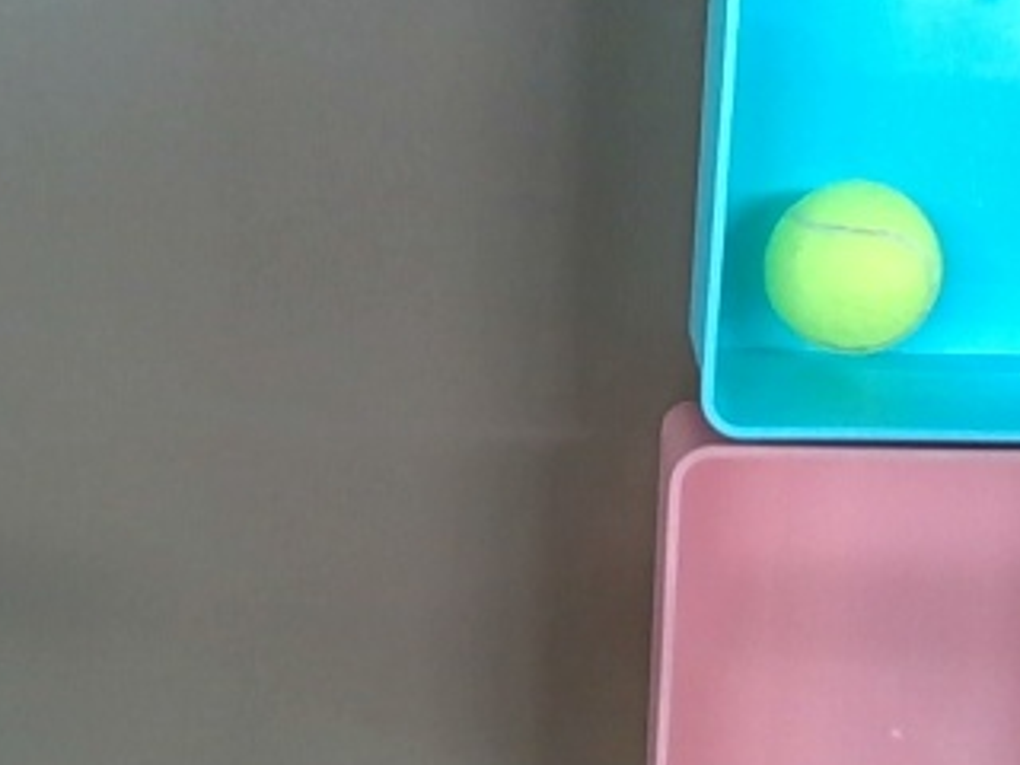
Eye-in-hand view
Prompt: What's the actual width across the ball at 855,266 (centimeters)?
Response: 7 cm

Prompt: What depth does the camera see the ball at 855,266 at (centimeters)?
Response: 46 cm

